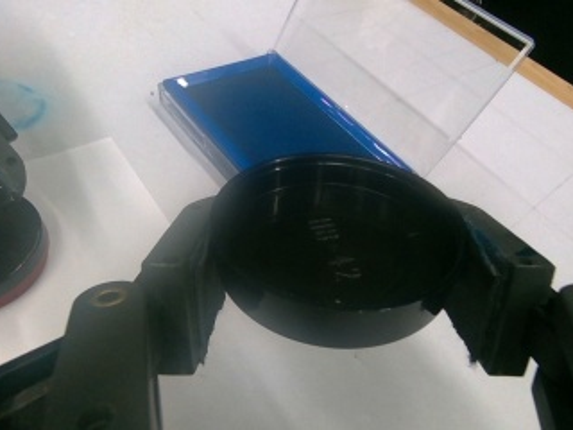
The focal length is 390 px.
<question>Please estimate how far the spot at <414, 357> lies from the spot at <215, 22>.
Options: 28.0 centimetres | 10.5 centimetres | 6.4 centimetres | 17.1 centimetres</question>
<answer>28.0 centimetres</answer>
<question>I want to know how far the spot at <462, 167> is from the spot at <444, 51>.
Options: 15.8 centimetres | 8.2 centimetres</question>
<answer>8.2 centimetres</answer>
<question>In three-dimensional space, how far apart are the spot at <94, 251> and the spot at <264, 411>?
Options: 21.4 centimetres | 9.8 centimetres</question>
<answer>9.8 centimetres</answer>
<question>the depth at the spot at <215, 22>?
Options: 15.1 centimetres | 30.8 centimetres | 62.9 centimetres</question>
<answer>30.8 centimetres</answer>
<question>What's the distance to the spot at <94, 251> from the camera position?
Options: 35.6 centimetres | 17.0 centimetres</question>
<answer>17.0 centimetres</answer>
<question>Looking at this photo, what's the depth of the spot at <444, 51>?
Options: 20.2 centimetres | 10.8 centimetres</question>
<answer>20.2 centimetres</answer>
